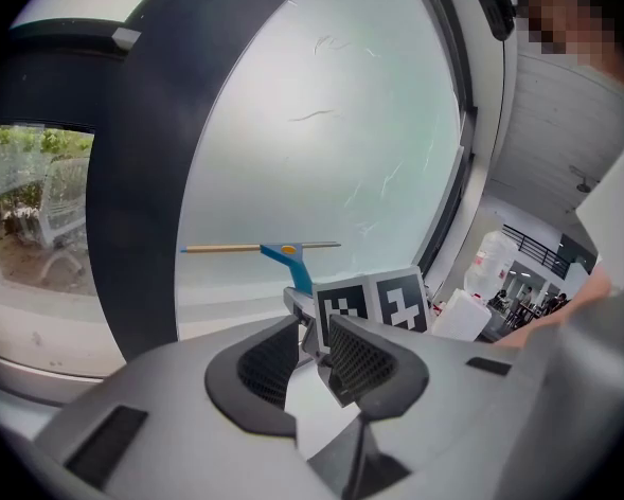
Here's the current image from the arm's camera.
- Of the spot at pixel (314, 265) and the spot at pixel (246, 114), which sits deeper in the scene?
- Of the spot at pixel (314, 265) and the spot at pixel (246, 114), the one sitting further away is the spot at pixel (314, 265).
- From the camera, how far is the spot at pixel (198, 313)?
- The z-distance from the camera to the spot at pixel (198, 313) is 28.0cm.
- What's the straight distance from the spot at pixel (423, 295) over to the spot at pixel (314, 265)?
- The vector from the spot at pixel (423, 295) to the spot at pixel (314, 265) has a length of 31.6cm.
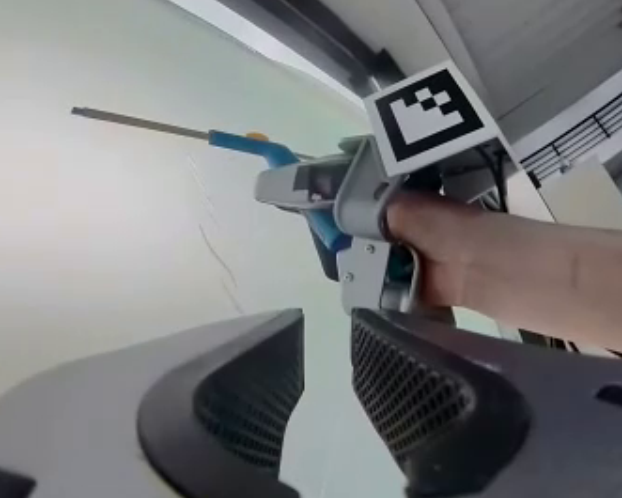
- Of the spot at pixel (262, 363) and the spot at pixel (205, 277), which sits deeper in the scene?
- Of the spot at pixel (262, 363) and the spot at pixel (205, 277), the one sitting further away is the spot at pixel (205, 277).
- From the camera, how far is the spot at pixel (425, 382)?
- The z-distance from the camera to the spot at pixel (425, 382) is 7.3cm.
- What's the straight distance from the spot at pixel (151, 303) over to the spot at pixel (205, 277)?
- The vector from the spot at pixel (151, 303) to the spot at pixel (205, 277) has a length of 5.0cm.
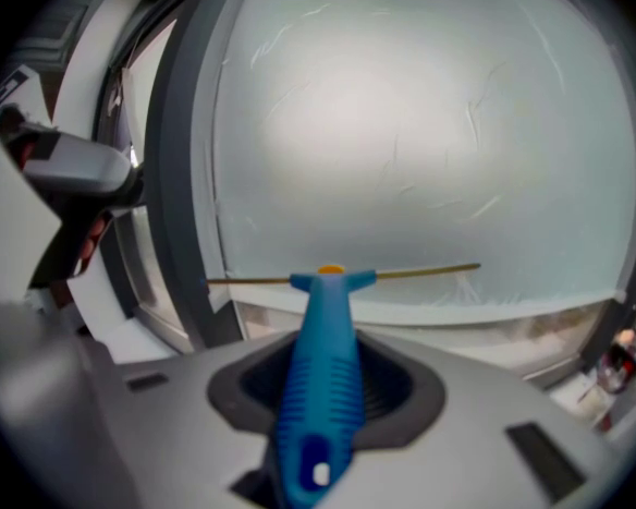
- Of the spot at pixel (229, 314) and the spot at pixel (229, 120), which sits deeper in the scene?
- Of the spot at pixel (229, 314) and the spot at pixel (229, 120), the one sitting further away is the spot at pixel (229, 314).
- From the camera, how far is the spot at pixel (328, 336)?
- The z-distance from the camera to the spot at pixel (328, 336) is 8.5cm.
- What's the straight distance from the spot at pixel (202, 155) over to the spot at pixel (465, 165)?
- The vector from the spot at pixel (202, 155) to the spot at pixel (465, 165) has a length of 47.1cm.
